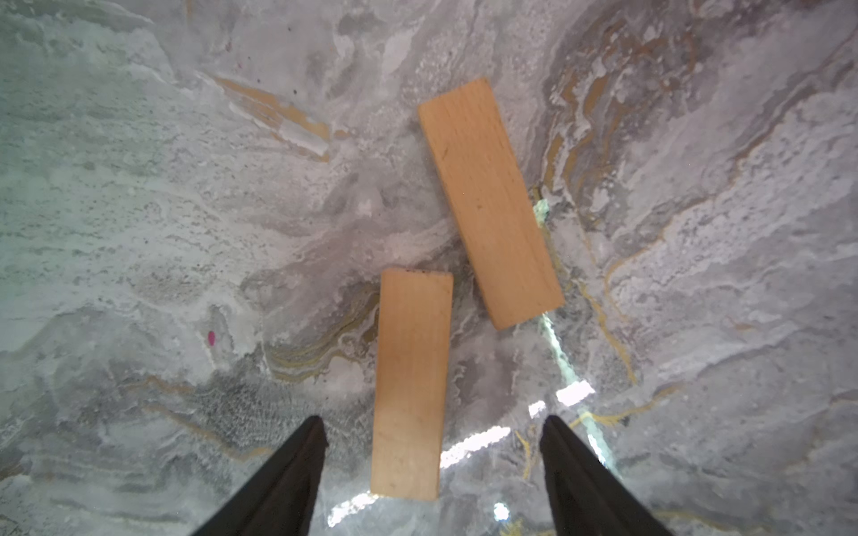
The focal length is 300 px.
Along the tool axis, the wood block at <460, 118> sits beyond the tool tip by 4.4 cm.
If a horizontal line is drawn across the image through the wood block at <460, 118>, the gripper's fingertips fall below it.
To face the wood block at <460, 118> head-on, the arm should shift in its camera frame up.
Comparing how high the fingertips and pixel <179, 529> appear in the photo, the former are higher.
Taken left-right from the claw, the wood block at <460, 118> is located 0.9 cm to the right.
